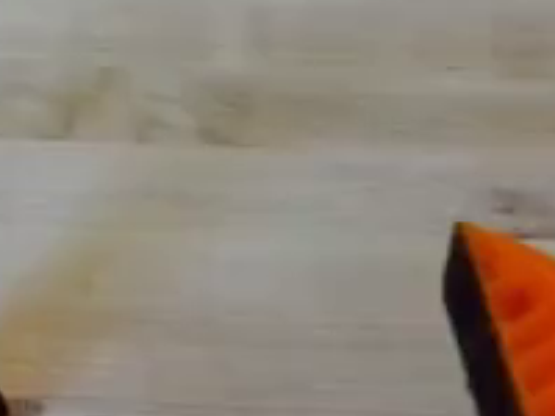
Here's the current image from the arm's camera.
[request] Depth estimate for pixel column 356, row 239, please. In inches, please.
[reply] 18.8 inches
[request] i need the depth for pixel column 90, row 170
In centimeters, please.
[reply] 48.7 centimeters
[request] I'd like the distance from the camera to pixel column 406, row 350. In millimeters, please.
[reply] 453 millimeters
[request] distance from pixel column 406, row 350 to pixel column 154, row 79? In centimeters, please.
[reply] 18.6 centimeters
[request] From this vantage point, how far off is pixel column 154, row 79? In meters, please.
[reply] 0.515 meters
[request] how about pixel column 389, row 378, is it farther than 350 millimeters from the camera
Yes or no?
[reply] Yes
